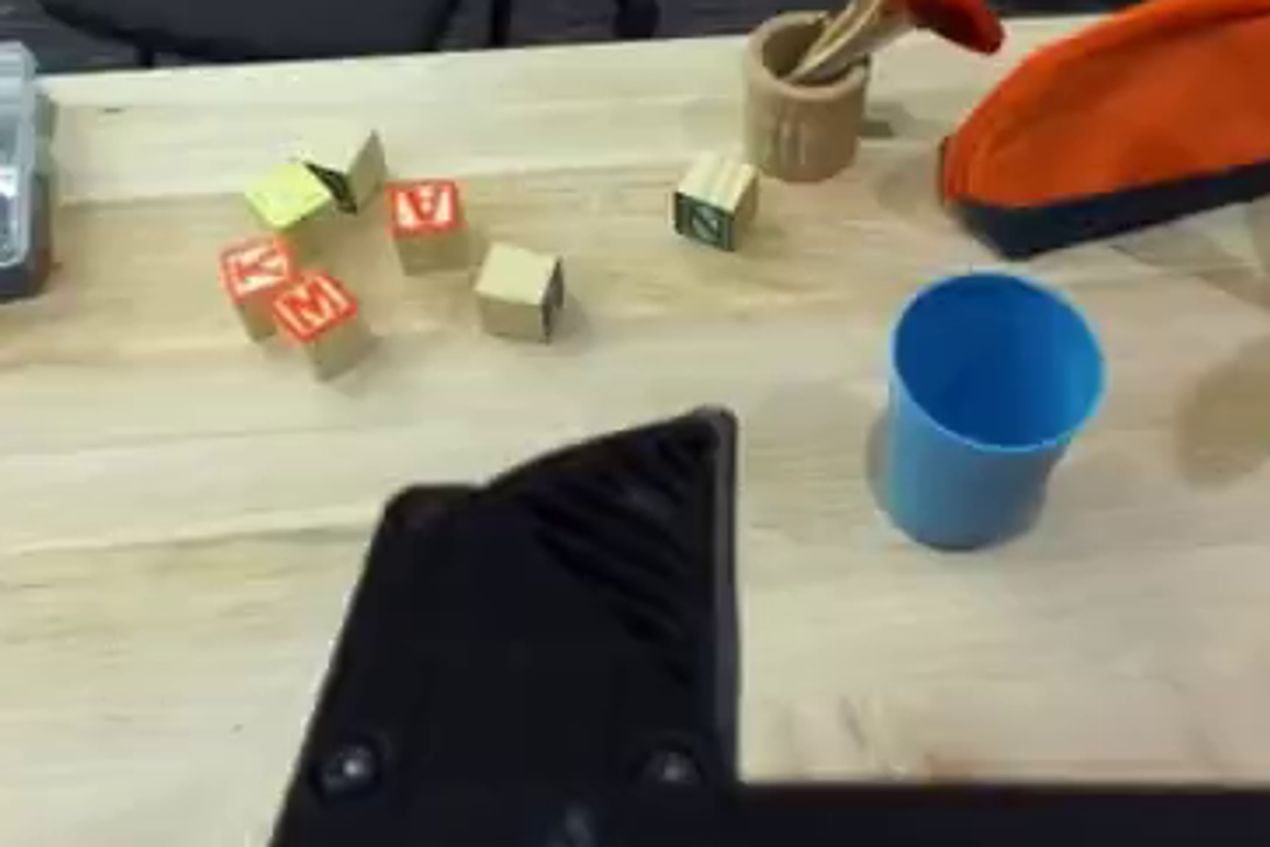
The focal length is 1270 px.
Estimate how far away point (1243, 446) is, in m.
0.552
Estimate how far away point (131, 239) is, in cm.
59.7
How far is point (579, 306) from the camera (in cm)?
58.4
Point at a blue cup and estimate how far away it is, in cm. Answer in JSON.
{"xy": [981, 407], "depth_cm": 52.3}
